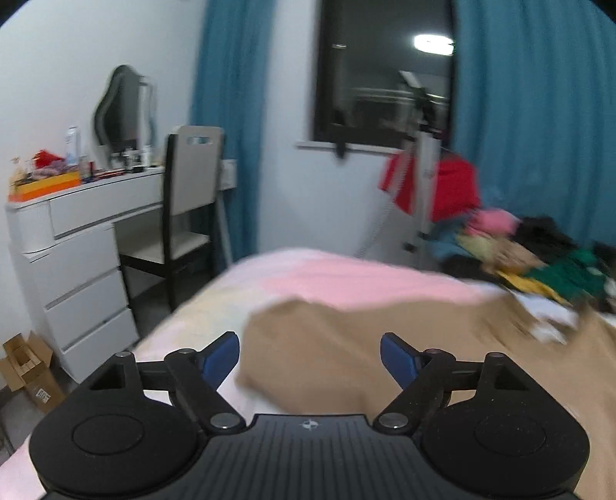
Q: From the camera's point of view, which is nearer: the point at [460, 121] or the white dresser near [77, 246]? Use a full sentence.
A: Between the point at [460, 121] and the white dresser near [77, 246], the one that comes first in depth is the white dresser near [77, 246].
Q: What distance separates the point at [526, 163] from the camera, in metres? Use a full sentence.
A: The camera is separated from the point at [526, 163] by 1.080 meters.
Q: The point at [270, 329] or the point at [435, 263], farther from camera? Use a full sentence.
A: When the point at [270, 329] and the point at [435, 263] are compared by camera distance, the farther is the point at [435, 263].
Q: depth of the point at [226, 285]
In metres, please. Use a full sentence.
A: The distance from the camera to the point at [226, 285] is 0.369 meters.
